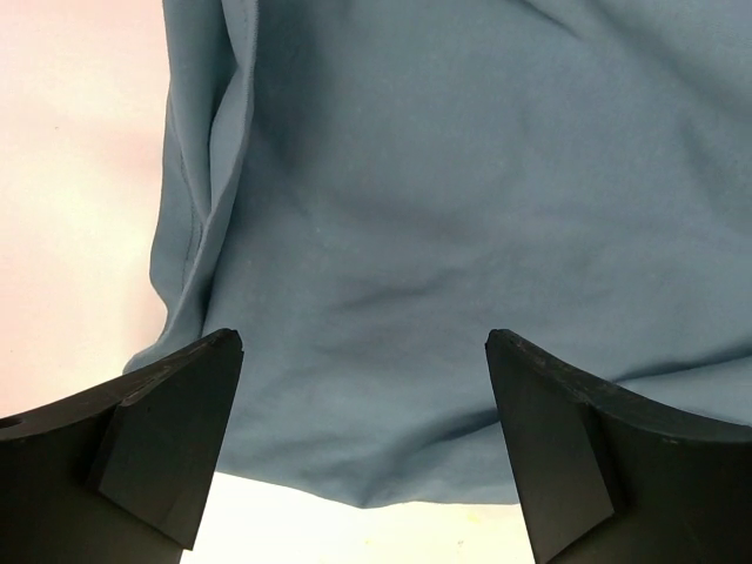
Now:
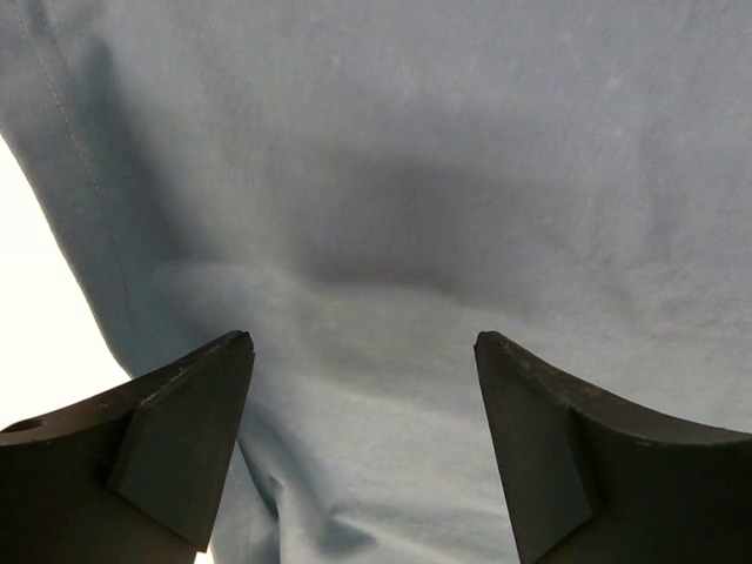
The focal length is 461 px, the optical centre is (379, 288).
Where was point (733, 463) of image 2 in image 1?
on the gripper
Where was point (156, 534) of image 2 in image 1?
on the gripper
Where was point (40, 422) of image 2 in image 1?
on the gripper
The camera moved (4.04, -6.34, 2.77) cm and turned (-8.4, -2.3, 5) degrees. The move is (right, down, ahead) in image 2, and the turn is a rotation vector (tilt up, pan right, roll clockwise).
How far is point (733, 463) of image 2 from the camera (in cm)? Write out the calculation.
Same point in image 1: it moves with the camera, so can't triangulate
Depth ≈ 4.4 cm
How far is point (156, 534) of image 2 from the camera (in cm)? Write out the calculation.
Same point in image 1: it moves with the camera, so can't triangulate
Depth ≈ 8.8 cm
